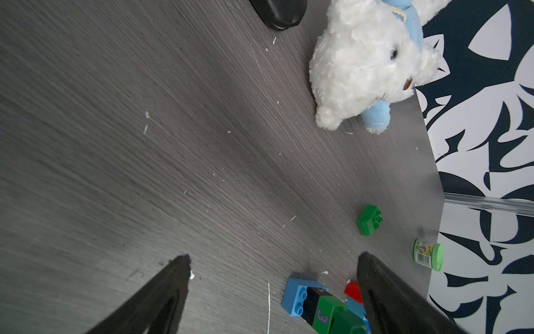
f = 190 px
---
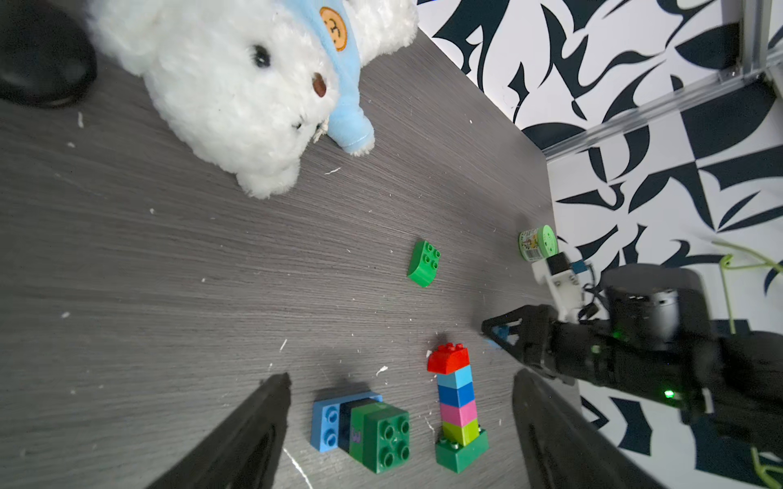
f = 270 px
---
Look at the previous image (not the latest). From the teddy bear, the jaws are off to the left as seen in the photo.
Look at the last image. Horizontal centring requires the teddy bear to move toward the right.
